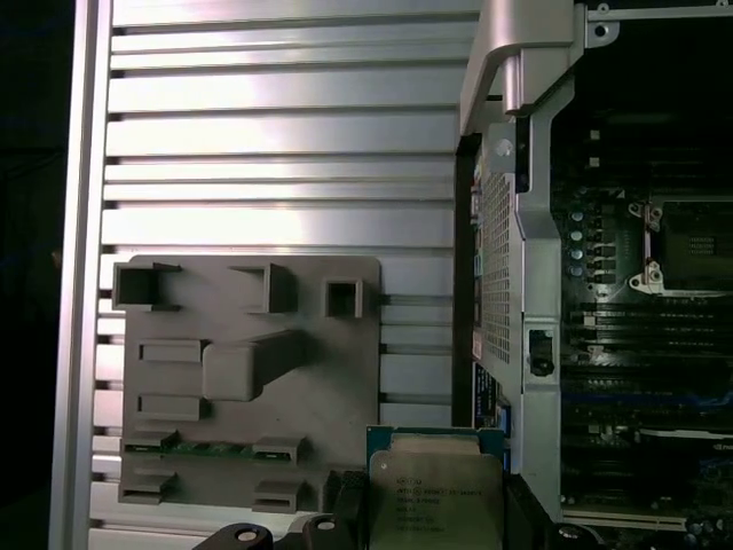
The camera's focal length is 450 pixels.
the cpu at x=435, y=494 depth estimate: 13 cm.
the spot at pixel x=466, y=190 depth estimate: 35 cm.
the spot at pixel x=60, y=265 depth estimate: 129 cm.
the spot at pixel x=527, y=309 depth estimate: 20 cm.
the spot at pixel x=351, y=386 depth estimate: 37 cm.
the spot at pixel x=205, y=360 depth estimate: 23 cm.
